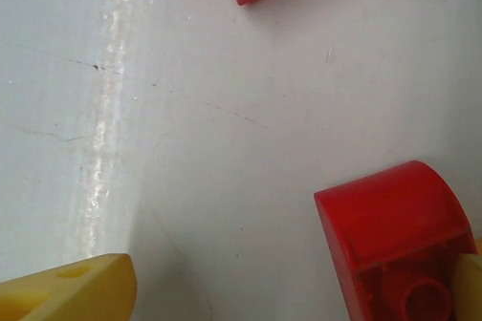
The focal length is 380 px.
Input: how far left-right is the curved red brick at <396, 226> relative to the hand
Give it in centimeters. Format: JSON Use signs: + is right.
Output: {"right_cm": 2.5}
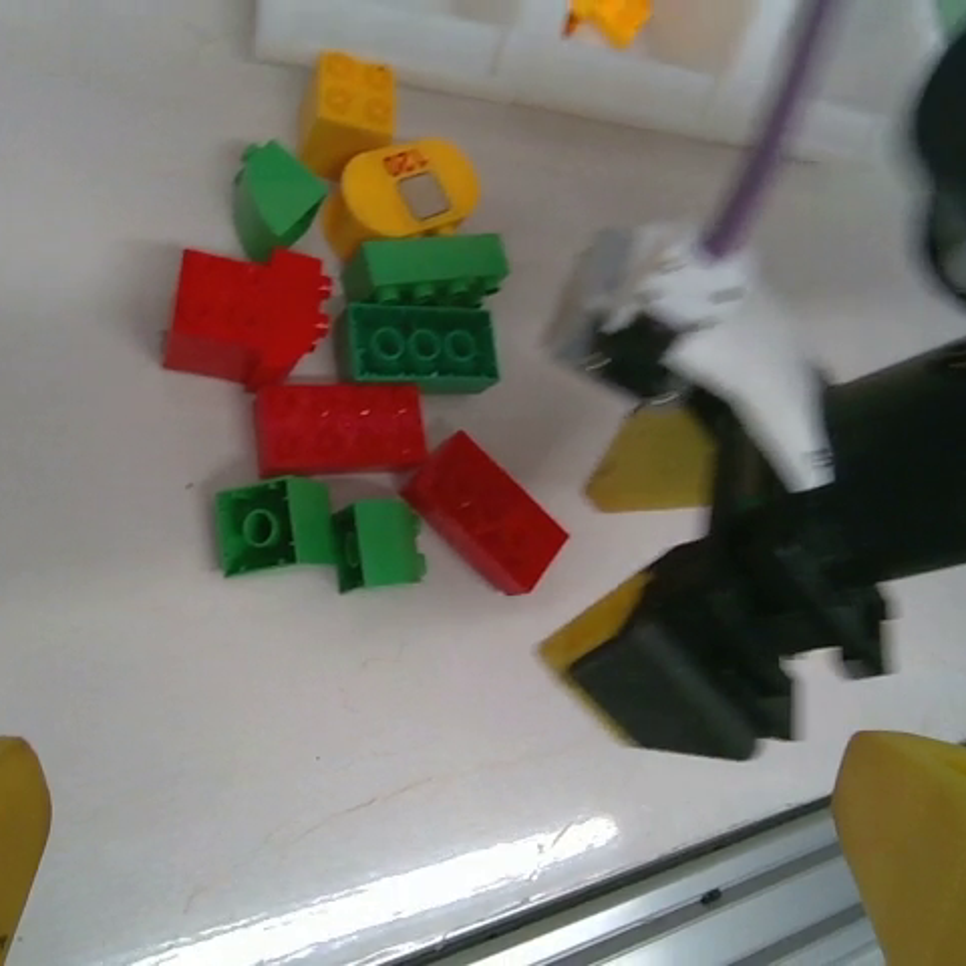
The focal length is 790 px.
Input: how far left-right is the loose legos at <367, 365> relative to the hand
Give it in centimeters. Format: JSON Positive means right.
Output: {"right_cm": -2.6}
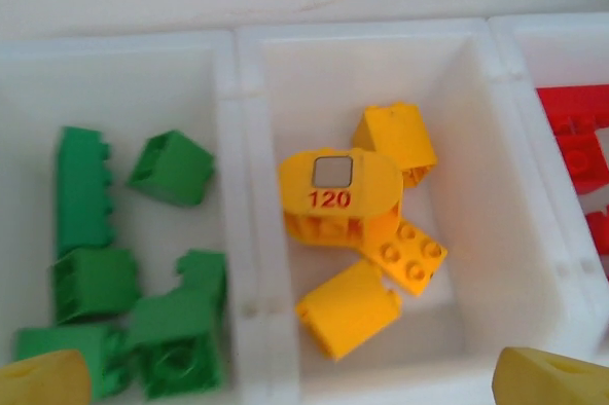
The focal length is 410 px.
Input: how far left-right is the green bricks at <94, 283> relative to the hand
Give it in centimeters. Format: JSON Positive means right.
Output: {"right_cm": -8.9}
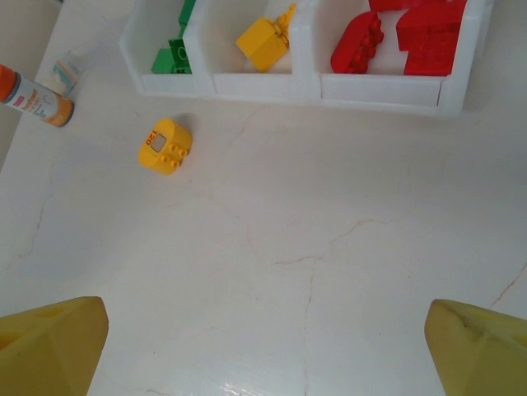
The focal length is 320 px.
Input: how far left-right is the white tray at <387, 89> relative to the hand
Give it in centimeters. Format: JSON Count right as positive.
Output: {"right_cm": 9.1}
